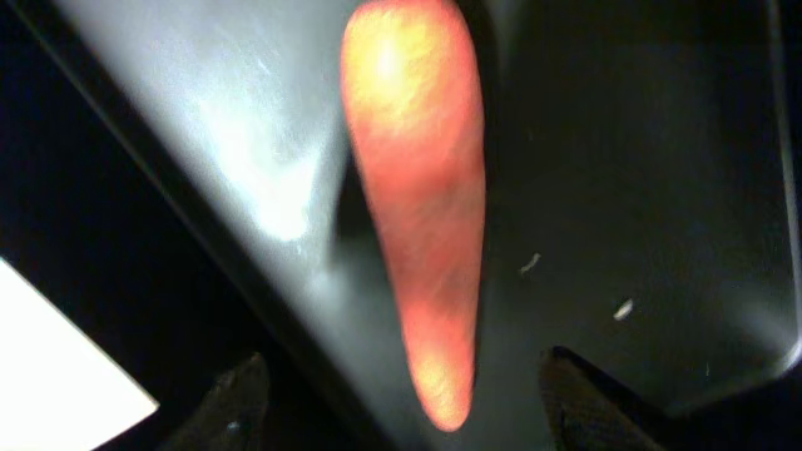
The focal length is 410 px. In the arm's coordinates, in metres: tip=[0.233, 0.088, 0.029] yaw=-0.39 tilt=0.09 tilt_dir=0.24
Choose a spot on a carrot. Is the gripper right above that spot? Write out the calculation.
Carrot: pixel (410, 74)
Where the gripper would land: (393, 293)
Offset right in the picture ~ 0.004 m
Offset up in the picture ~ 0.064 m
Picture right, in the arm's axes = (cos(yaw), sin(yaw)) = (cos(-0.39), sin(-0.39)) = (0.925, -0.380)
Picture up, in the arm's axes = (-sin(yaw), cos(yaw)) = (0.380, 0.925)
Move = offset right * picture right + offset up * picture up = 0.004 * (0.925, -0.380) + 0.064 * (0.380, 0.925) = (0.028, 0.058) m
Target = tip + move = (0.233, 0.088) + (0.028, 0.058) = (0.261, 0.146) m
Distance to move = sqrt(0.028**2 + 0.058**2) = 0.064 m
Lined up (within 0.02 m)? 0.064 >= 0.02, so no
